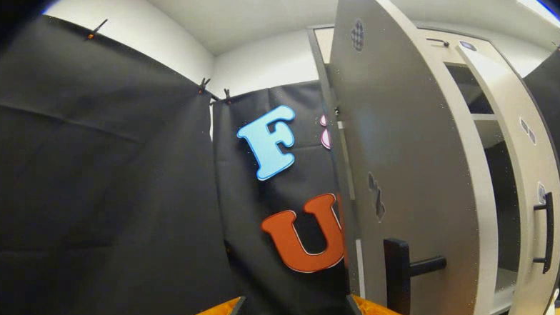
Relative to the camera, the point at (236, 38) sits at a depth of 1603 millimetres.
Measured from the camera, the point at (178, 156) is 774 millimetres away.
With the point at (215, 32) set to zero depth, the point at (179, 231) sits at -810 millimetres.
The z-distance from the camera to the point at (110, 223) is 461 millimetres.
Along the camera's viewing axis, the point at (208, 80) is 994 millimetres out.
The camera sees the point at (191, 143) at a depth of 858 millimetres.
